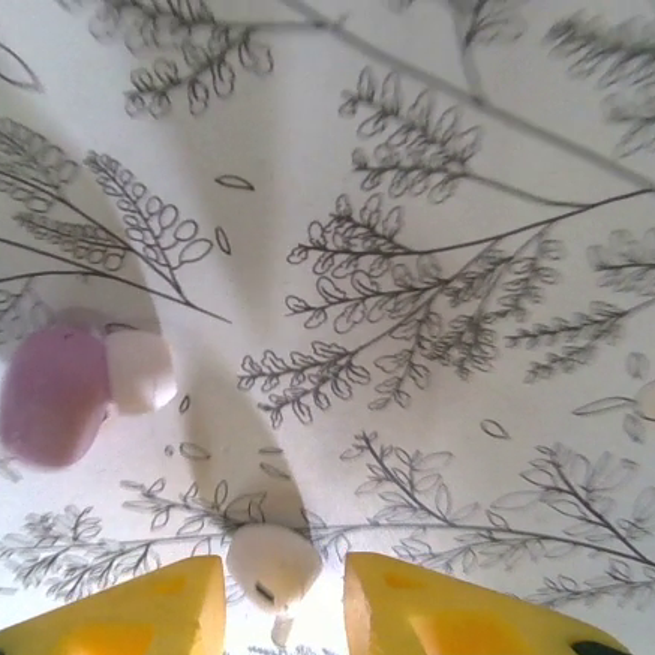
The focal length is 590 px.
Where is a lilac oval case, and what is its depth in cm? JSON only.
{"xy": [56, 393], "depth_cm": 7.6}
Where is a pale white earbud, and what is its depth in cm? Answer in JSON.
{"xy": [272, 562], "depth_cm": 10.3}
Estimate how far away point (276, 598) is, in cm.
10.4
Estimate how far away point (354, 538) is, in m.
0.109
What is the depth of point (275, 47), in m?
0.068
